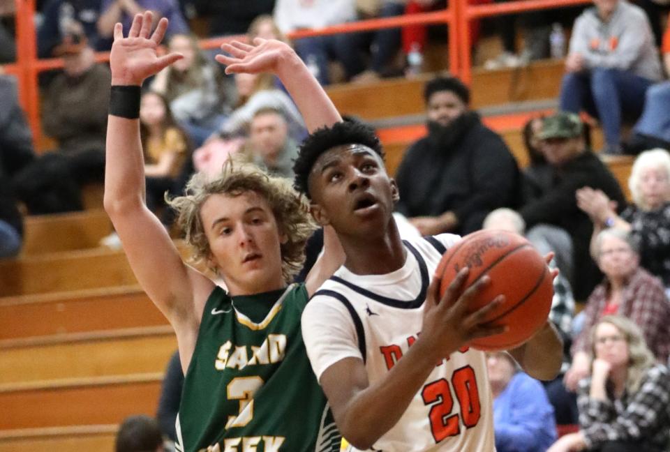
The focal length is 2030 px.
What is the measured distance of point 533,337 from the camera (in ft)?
15.3

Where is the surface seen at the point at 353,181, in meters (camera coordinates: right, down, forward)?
(0.04, -0.10, 4.54)

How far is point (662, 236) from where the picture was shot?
1005cm

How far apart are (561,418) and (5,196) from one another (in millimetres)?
4014

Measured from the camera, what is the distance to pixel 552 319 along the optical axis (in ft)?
32.0

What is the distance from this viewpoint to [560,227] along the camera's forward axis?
423 inches

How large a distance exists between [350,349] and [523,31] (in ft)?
32.0

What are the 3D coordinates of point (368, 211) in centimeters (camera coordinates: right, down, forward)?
(7, -3, 451)

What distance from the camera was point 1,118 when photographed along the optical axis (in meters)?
13.0

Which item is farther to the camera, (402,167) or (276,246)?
(402,167)

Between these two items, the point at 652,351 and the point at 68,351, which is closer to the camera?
the point at 652,351

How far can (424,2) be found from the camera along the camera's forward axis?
14248 mm

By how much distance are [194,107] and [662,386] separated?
5.10m

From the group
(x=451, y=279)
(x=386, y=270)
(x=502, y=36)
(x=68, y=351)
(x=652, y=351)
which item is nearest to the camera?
(x=451, y=279)

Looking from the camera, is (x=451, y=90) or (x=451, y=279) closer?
(x=451, y=279)

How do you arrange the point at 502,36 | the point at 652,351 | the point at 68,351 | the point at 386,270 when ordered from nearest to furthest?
the point at 386,270
the point at 652,351
the point at 68,351
the point at 502,36

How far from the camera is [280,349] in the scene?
497 centimetres

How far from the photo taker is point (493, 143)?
1097 cm

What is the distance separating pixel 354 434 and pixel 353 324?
46cm

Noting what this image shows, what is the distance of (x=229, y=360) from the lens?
4966mm

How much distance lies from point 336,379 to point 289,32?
9.83m

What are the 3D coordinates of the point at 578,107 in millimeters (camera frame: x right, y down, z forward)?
(1468, -712, 12240)

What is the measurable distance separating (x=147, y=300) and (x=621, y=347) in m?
3.38
